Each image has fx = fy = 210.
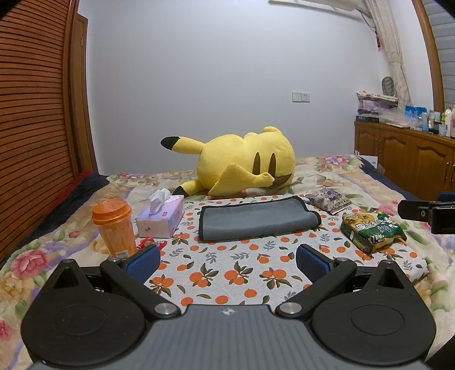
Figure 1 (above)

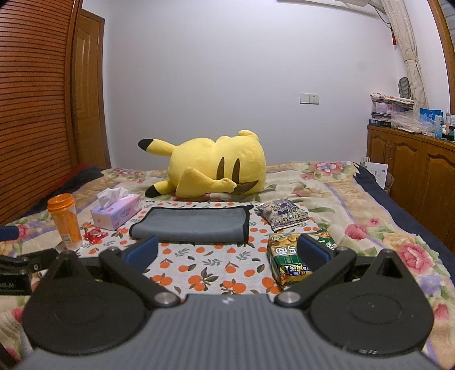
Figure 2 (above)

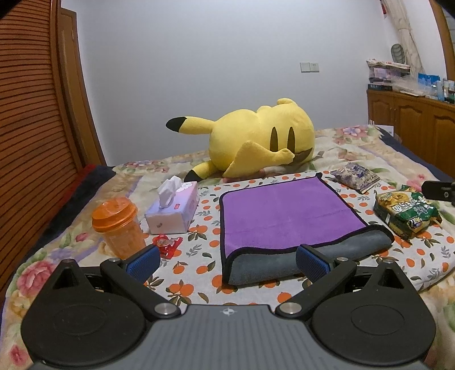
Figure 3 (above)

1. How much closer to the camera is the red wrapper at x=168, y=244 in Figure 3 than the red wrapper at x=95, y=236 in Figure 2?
8.1 cm
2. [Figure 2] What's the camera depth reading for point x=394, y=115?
122.5 cm
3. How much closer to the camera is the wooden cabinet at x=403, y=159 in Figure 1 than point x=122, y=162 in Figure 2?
87.1 cm
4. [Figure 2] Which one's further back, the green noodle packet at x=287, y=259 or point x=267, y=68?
point x=267, y=68
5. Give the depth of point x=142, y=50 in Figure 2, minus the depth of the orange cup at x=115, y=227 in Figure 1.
129.4 cm
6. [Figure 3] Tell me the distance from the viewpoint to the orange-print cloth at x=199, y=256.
38.9 cm
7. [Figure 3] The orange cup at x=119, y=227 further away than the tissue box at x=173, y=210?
no
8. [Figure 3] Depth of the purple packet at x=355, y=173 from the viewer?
52.0 cm
